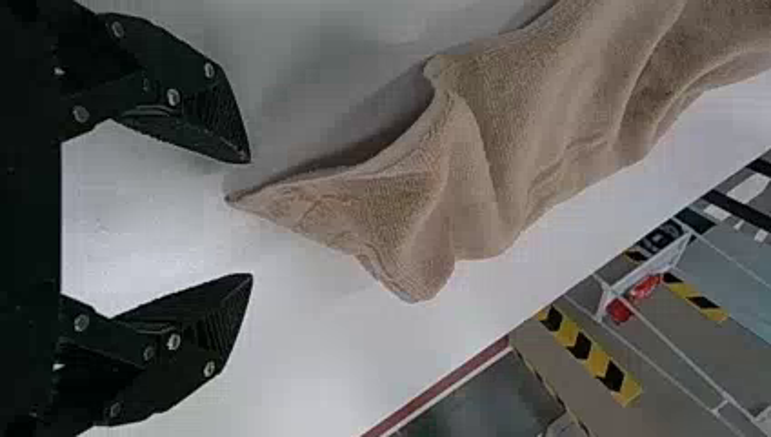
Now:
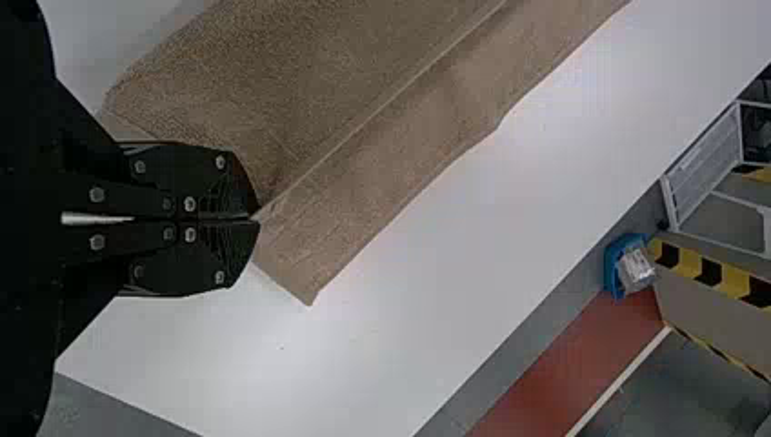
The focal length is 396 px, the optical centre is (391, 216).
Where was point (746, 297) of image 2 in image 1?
[571, 348]
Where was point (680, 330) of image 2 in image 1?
[519, 353]
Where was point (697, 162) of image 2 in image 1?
hidden
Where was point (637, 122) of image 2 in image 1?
[489, 304]
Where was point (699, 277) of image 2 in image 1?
[543, 321]
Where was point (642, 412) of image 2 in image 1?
[470, 408]
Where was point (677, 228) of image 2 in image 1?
hidden
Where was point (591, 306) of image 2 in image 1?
hidden
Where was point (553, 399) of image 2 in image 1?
hidden
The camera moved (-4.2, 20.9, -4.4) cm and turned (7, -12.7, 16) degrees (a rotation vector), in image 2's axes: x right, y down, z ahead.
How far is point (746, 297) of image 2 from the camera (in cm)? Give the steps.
In image 1: (571, 348)
Lens distortion: small
Without the rotation = (571, 348) rotated by (-7, 12.7, -16) degrees = (748, 348)
Parallax in y = 348 - 297 = 51 px
Pixels from centre = 348 - 216 = 132 px
Depth = (focal length × move down - pixels from centre × move ahead) / parallax = (396 × 20.9 - 132 × (-4.4)) / 51 = (8276.4 - (-580.8)) / 51 = 8857.2 / 51 = 173.7 cm
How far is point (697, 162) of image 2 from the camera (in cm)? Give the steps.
In image 1: hidden, so can't triangulate
Depth by eye ≈ 189.8 cm
